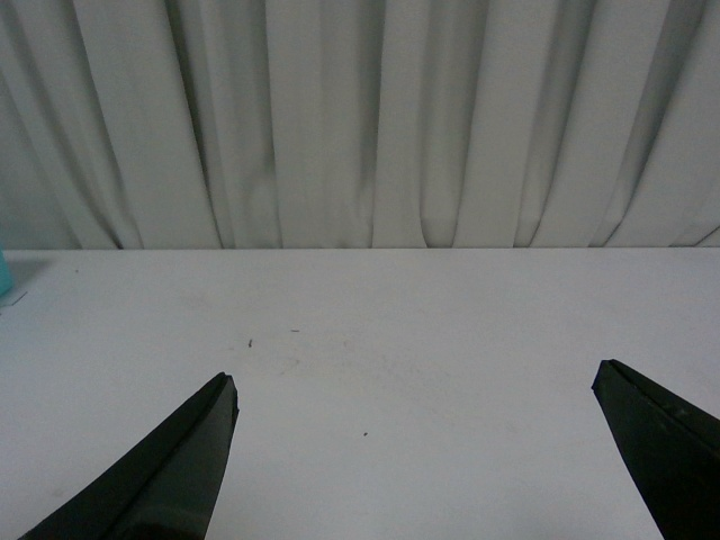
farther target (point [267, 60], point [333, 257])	point [333, 257]
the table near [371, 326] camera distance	555 millimeters
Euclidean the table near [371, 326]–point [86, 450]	317 millimeters
